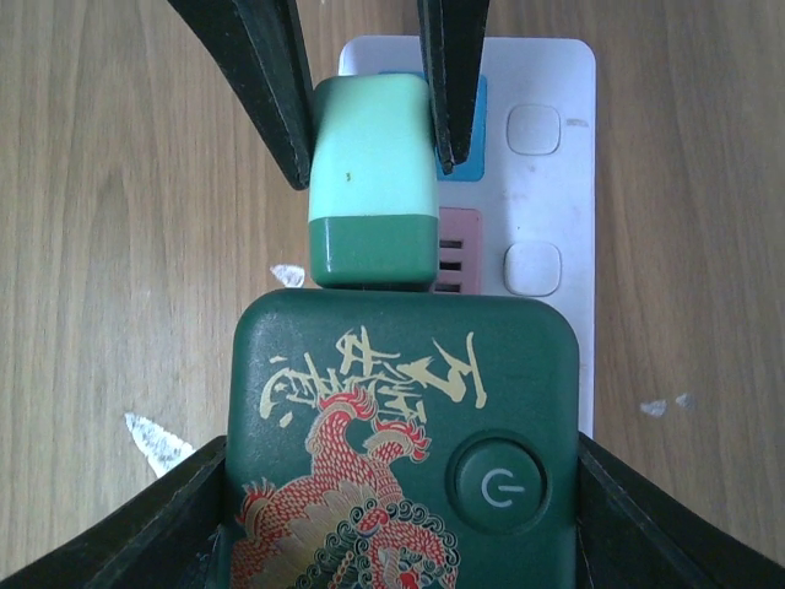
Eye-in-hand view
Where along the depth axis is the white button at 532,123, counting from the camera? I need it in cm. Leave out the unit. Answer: 13.6
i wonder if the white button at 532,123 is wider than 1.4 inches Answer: No
